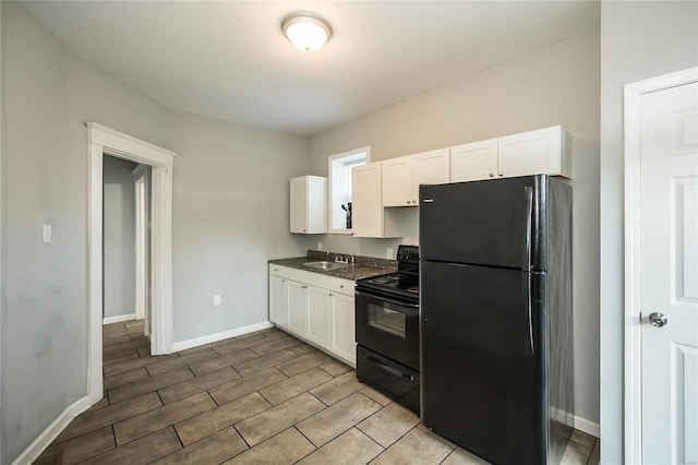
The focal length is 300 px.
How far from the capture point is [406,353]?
2.31m

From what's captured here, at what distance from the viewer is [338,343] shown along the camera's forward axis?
121 inches

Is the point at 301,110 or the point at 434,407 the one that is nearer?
the point at 434,407

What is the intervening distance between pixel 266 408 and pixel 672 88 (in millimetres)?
3166

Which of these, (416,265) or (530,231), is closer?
(530,231)

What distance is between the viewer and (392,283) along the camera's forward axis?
263cm

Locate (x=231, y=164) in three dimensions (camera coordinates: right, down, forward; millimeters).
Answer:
(-1509, -877, 3893)

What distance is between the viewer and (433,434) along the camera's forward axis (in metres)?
2.06

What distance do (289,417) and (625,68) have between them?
3018 mm

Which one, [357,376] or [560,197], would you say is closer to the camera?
[560,197]

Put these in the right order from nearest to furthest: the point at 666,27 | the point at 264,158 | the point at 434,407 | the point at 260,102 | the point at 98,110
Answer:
1. the point at 666,27
2. the point at 434,407
3. the point at 98,110
4. the point at 260,102
5. the point at 264,158

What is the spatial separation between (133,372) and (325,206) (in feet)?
9.07

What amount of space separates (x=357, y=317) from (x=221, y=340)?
6.68ft

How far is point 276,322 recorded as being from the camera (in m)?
4.07

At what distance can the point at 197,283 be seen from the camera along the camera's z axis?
3625mm

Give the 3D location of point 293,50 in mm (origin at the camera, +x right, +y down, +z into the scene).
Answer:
(-412, -1359, 2264)

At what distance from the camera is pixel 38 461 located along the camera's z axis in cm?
182

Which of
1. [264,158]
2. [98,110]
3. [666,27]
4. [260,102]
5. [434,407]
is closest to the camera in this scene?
[666,27]

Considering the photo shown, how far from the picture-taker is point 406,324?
230cm

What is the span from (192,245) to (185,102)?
159 centimetres

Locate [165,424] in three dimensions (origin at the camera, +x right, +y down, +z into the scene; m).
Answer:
(-1.33, 1.38, 2.18)

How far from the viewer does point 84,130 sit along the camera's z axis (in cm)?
238

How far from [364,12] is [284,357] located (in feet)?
10.4
